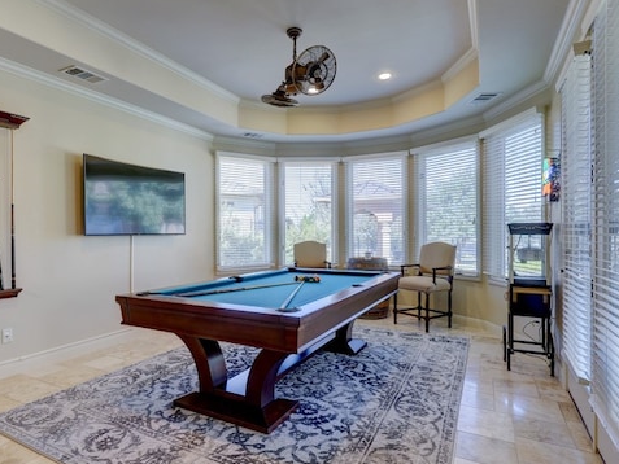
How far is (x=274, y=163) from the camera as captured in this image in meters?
6.15

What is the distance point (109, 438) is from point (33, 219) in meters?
2.19

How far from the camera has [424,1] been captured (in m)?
3.11

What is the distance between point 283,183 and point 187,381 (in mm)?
3784

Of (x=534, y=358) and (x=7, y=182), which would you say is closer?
(x=7, y=182)

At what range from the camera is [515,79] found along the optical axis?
389 centimetres

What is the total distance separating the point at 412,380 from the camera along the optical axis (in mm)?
3212

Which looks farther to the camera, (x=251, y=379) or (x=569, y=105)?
(x=569, y=105)

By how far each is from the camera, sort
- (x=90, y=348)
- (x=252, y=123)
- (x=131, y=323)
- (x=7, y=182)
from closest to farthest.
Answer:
1. (x=131, y=323)
2. (x=7, y=182)
3. (x=90, y=348)
4. (x=252, y=123)

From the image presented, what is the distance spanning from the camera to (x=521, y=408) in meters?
2.79

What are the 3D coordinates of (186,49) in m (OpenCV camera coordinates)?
(-1.23, -1.81, 3.71)

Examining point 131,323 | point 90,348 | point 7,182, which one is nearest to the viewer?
point 131,323

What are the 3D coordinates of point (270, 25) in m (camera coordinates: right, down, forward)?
(-0.35, -1.81, 3.34)

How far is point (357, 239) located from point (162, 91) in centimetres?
356

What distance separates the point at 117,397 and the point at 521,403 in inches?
115

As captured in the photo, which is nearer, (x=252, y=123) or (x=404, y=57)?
(x=404, y=57)

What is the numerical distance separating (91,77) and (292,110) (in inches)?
113

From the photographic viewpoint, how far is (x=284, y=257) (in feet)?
20.1

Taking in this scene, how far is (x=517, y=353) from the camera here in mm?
3897

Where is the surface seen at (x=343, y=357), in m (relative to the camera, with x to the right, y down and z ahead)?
(0.31, 1.21, 3.72)

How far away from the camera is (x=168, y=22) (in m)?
3.21

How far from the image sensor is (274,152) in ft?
20.2

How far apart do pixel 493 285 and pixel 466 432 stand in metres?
2.78
